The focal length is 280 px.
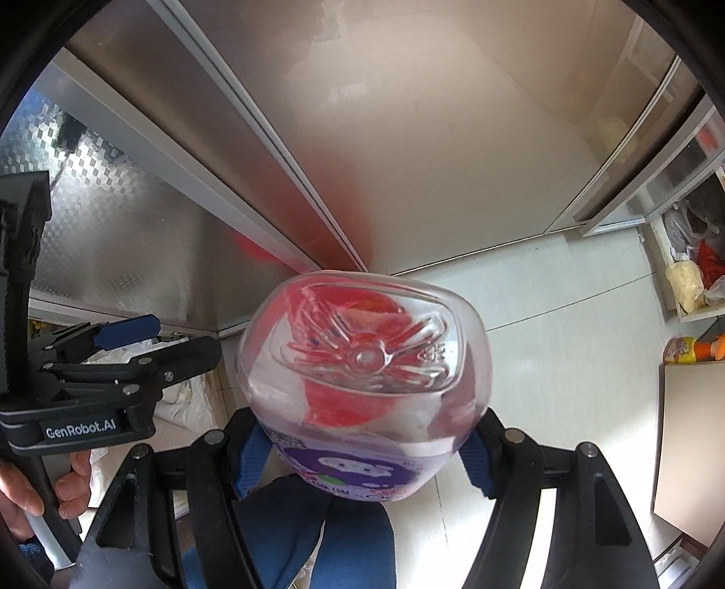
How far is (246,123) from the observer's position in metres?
0.129

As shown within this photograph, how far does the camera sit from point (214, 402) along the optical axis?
51.9 cm

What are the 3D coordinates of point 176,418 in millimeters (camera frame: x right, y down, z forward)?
(-402, 235, 452)

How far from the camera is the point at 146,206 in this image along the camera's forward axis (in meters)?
0.152

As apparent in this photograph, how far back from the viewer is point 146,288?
0.276m

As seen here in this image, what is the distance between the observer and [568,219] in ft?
1.368

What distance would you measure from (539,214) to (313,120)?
40.5cm

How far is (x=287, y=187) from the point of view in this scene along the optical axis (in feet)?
0.677

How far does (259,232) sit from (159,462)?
8.33 inches

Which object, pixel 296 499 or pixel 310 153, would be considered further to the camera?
pixel 296 499

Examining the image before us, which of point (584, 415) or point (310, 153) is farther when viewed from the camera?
point (584, 415)

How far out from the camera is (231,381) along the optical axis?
2.036 feet

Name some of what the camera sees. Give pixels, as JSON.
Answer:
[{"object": "bottle", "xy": [362, 362]}]

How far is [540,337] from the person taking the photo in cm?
50.2

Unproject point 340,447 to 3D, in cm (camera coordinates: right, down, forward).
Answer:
(-0.7, 4.0, 7.1)

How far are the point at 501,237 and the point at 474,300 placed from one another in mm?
141

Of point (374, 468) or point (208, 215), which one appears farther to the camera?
point (208, 215)

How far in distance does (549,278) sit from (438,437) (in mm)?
595
